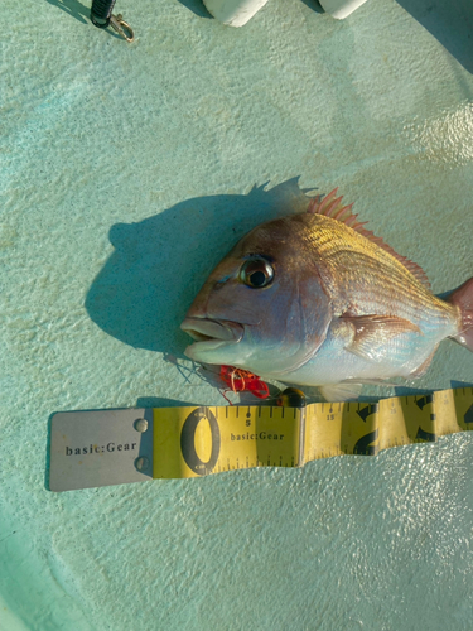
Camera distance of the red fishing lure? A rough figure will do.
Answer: roughly 500 mm
